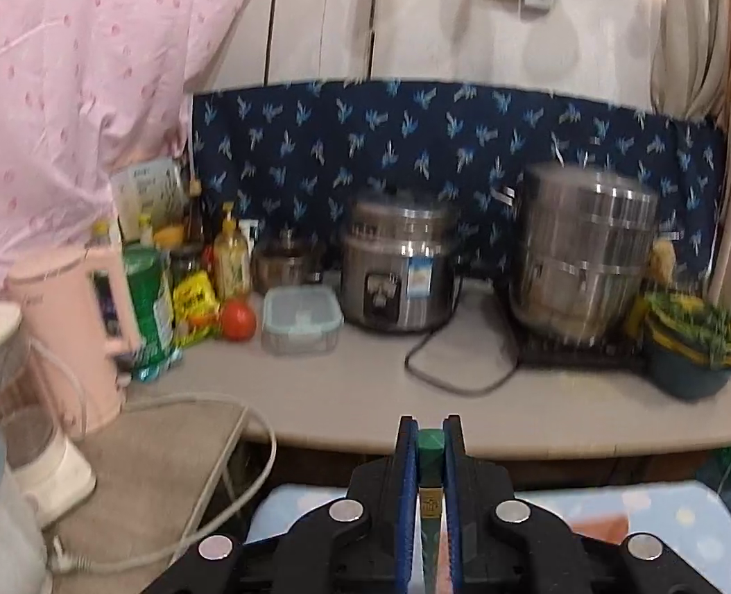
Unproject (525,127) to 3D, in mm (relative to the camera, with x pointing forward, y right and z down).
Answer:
(917, 371, -415)

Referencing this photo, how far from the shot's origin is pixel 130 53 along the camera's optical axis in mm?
689

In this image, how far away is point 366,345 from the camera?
0.828 meters

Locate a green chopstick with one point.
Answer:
(431, 508)

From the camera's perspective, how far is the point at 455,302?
1007 mm

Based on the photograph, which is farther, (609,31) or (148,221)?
(609,31)

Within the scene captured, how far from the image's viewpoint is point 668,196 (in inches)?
34.57

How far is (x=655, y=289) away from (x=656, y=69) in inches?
26.90

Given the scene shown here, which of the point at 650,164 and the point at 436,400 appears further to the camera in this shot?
the point at 650,164

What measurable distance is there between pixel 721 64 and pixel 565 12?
1.497 feet

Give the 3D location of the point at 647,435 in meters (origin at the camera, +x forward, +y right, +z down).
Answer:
(0.557, 0.453, 0.226)

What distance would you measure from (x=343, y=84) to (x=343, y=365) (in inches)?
25.83

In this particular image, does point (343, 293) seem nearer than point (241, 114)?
Yes

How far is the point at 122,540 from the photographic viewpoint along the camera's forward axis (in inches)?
14.14

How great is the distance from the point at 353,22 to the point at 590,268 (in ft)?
2.840

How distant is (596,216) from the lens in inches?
24.77

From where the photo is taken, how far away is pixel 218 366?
2.448 ft

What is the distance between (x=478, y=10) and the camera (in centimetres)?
91.7
